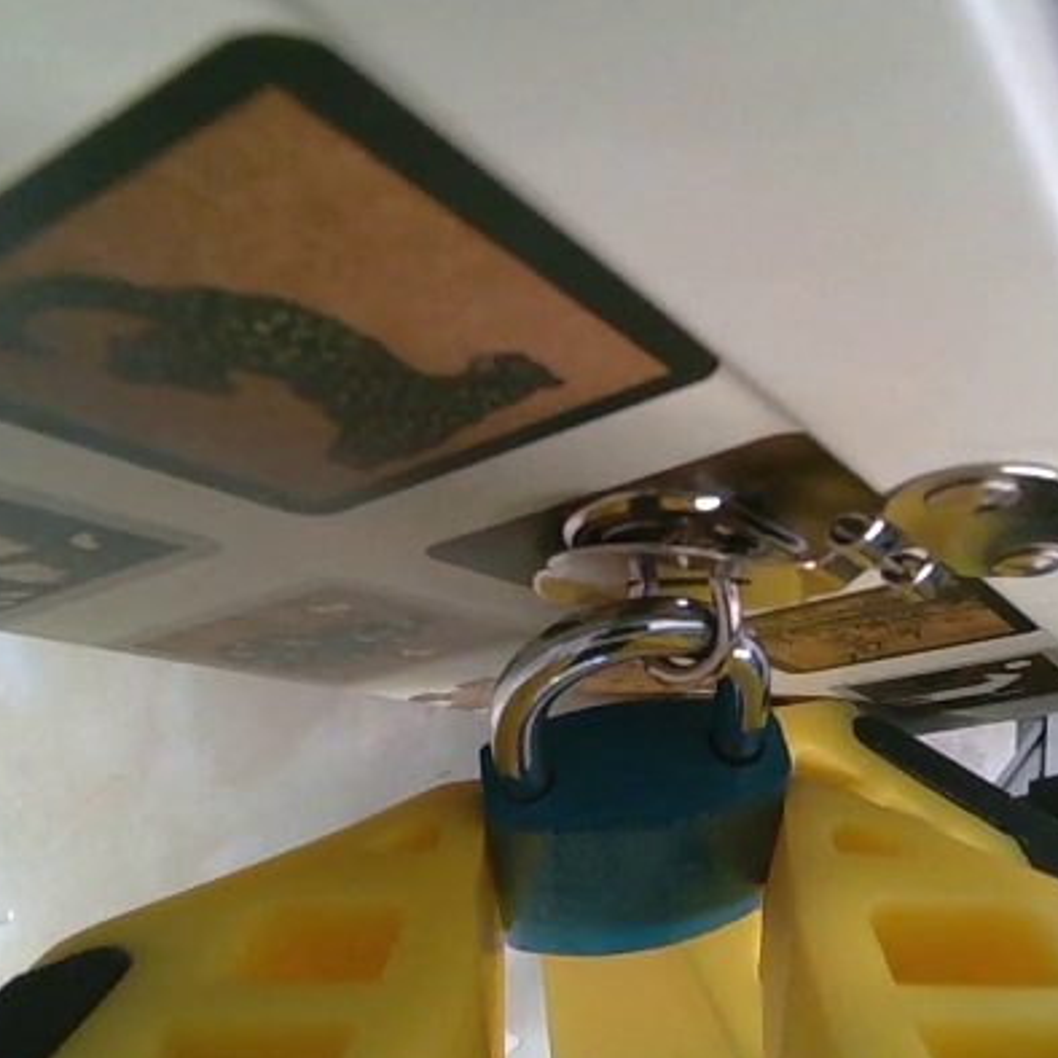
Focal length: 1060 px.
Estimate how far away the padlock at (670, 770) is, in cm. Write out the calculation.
Actual size ≈ 2.4 cm
Edge pixels: (485, 789), (787, 759)
Size in the image = sqrt((787 - 485)^2 + (789 - 759)^2) = 303 px
Distance = focal length * actual size / size in the image = 1060 * 2.4 / 303 = 8.4 cm
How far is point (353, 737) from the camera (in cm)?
19.6
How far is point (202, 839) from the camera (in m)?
0.171
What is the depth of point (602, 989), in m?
0.117
